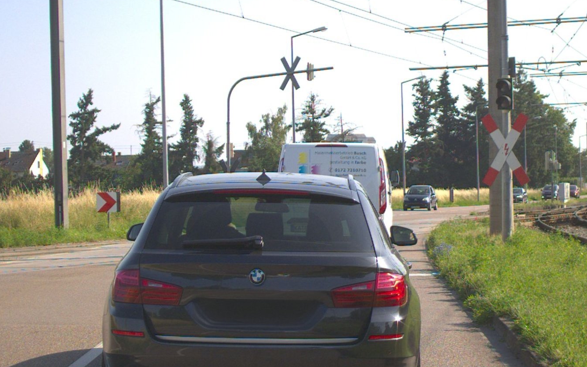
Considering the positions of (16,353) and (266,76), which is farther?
(266,76)

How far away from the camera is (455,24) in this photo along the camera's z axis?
189 ft

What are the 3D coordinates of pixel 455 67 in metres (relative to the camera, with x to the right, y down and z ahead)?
(6.24, -4.43, 57.73)

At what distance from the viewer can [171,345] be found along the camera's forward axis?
7888mm

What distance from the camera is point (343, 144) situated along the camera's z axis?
23858 mm

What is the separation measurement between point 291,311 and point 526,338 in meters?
4.92

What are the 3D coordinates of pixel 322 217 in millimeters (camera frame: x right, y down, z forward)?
(153, 178, 7980)

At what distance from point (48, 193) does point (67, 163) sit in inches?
175

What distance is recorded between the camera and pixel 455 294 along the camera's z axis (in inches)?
712

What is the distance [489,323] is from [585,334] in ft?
9.68

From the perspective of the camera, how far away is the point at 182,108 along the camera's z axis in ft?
151

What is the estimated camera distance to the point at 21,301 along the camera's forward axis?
16.5 meters

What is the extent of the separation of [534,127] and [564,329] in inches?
560

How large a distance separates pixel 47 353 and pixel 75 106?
23839 mm

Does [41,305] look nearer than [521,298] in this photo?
No

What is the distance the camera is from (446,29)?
2277 inches

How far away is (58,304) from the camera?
1630cm

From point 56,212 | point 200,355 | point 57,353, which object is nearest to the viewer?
point 200,355

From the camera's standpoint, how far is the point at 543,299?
14513 mm

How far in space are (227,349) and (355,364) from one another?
0.68 metres

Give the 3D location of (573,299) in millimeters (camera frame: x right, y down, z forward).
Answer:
(2614, 1079, 14043)

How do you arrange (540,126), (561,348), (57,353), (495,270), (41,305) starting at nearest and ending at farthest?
(561,348) < (57,353) < (41,305) < (495,270) < (540,126)

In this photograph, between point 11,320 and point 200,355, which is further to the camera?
point 11,320
